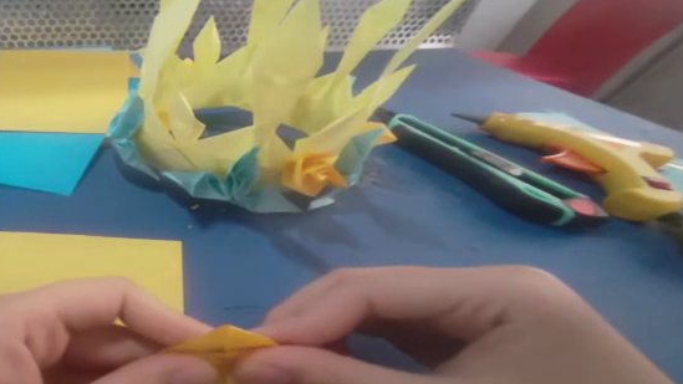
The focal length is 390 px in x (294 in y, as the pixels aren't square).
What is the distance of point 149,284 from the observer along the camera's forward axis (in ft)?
0.558

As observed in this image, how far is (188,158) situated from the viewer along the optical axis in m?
0.214

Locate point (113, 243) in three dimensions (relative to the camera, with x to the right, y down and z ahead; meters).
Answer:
(-0.109, 0.037, 0.182)

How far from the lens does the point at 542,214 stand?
12.13 inches

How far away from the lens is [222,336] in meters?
0.110

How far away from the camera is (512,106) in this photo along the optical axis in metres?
0.482

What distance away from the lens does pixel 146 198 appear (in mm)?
219

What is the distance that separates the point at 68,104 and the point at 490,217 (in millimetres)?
308

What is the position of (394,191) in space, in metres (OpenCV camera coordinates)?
(0.030, 0.000, 0.302)

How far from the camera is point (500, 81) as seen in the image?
0.557m

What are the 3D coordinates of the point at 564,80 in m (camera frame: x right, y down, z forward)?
(0.804, -0.606, 2.215)

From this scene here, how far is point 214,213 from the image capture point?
227 millimetres

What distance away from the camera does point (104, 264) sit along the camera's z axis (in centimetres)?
16.9
